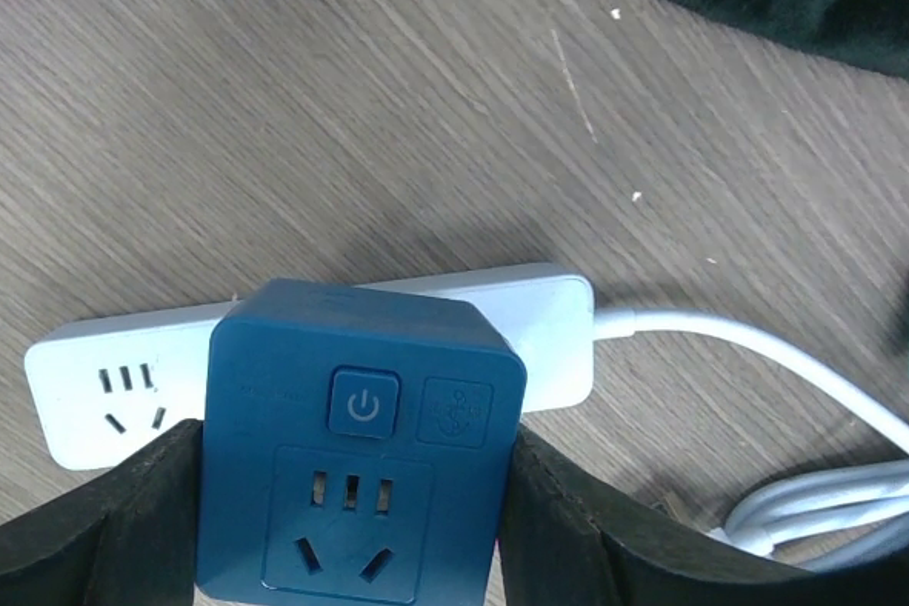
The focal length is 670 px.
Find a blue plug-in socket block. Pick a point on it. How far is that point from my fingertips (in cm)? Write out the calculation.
Where the fingertips would meet: pixel (345, 441), depth ≈ 14.9 cm
Blue plug-in socket block: pixel (368, 379), depth ≈ 11.9 cm
Forward = object depth - fingertip depth = 11.9 - 14.9 = -3.0 cm
Right of the fingertips ≈ 0.5 cm
Down from the fingertips ≈ -1.5 cm
Straight-line distance = √(forward² + right² + down²) = √((-3.0)² + 0.5² + (-1.5)²) = 3.4 cm
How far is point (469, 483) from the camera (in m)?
0.12
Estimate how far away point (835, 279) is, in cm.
23.1
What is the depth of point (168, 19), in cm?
19.4
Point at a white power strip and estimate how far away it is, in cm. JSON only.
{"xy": [114, 368], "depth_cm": 20.0}
